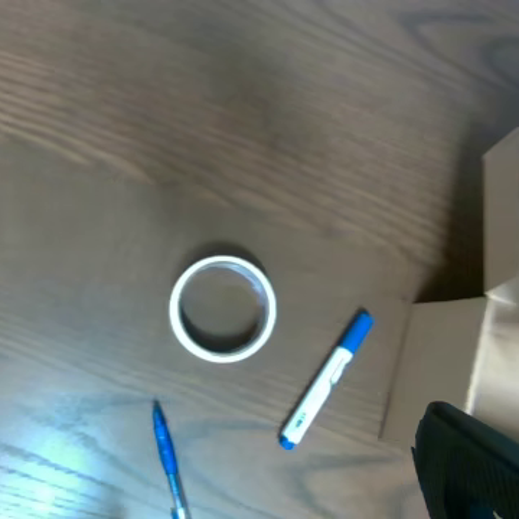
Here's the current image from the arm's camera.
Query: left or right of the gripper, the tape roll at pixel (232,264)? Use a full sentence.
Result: To bring the tool in line with the tape roll at pixel (232,264), nudge it right.
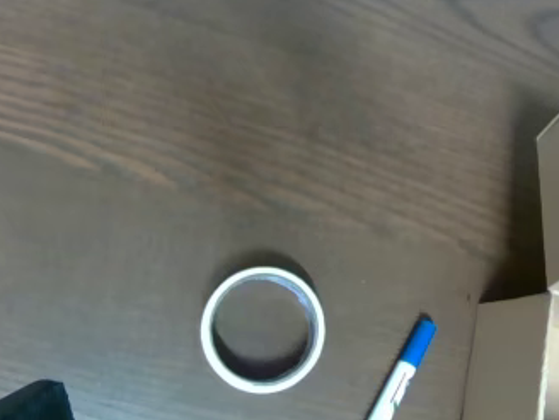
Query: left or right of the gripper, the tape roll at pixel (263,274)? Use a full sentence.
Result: To bring the tool in line with the tape roll at pixel (263,274), nudge it left.
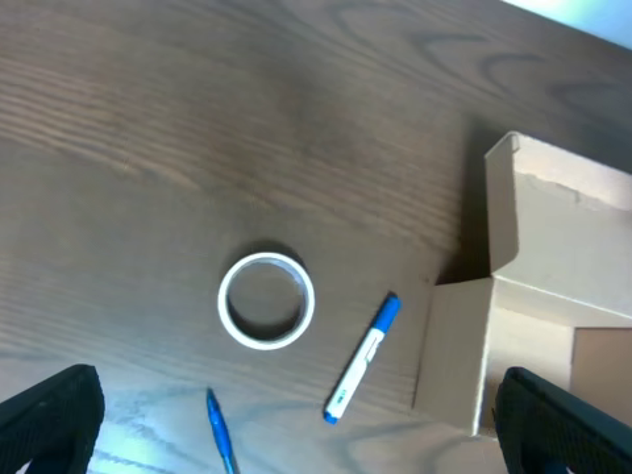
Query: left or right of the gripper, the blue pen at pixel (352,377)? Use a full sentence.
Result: To bring the tool in line with the blue pen at pixel (352,377), nudge it right.
